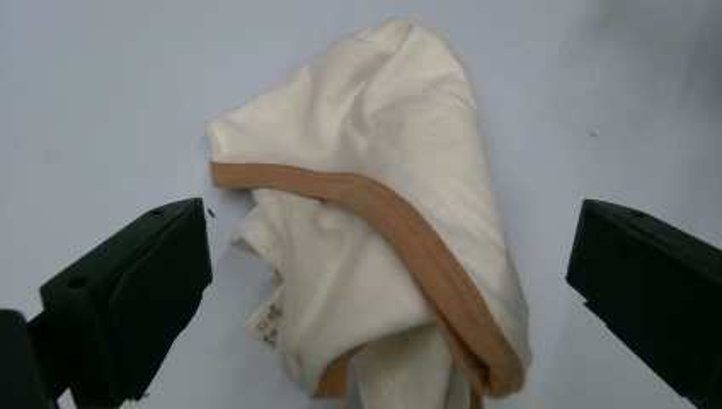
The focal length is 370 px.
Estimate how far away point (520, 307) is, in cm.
8.7
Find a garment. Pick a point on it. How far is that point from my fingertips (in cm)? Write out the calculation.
Where the fingertips would meet: at (394, 211), depth ≈ 11.2 cm
Garment: at (351, 149), depth ≈ 13.9 cm
Ahead = object depth - fingertip depth = 13.9 - 11.2 = 2.7 cm
Right of the fingertips ≈ -1.4 cm
Down from the fingertips ≈ -2.3 cm
Distance = √(ahead² + right² + down²) = √(2.7² + (-1.4)² + (-2.3)²) = 3.8 cm
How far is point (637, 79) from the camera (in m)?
0.20
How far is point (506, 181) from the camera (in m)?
0.17
